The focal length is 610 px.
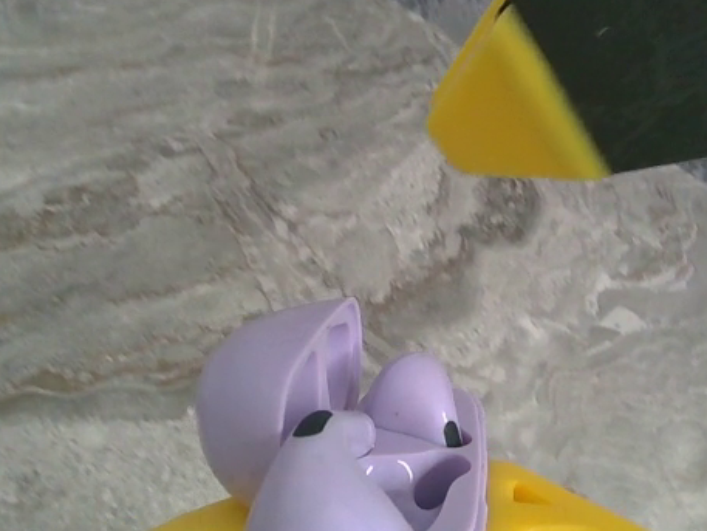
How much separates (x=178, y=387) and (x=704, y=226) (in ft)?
1.40

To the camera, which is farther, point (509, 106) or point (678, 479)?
point (678, 479)

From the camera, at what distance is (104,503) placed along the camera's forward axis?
23.8cm

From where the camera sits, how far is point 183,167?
37.3cm

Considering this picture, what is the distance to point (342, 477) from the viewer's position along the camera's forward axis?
0.06 m

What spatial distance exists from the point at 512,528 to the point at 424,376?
0.96 inches

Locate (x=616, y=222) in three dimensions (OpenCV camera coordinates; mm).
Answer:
(199, -33, 451)

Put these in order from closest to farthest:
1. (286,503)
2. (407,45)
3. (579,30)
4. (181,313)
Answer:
1. (286,503)
2. (579,30)
3. (181,313)
4. (407,45)

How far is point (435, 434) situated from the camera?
0.278 ft

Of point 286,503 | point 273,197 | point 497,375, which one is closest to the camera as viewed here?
point 286,503

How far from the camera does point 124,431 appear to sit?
0.26 metres

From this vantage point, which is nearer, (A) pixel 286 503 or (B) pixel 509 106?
(A) pixel 286 503

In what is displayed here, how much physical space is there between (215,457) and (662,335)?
0.38 metres

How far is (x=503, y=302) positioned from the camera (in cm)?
36.5

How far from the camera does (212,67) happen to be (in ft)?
1.48

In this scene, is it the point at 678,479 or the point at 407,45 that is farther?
the point at 407,45

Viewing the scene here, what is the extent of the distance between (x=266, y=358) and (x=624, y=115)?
72mm

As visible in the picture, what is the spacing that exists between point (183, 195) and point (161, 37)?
0.17 meters

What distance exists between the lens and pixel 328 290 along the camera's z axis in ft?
1.11

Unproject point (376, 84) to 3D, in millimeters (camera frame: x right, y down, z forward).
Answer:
(19, -146, 494)

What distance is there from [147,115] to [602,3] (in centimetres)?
35.5

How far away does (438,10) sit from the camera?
2.152 ft

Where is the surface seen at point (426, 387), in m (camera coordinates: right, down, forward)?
(0.011, 0.018, 0.087)
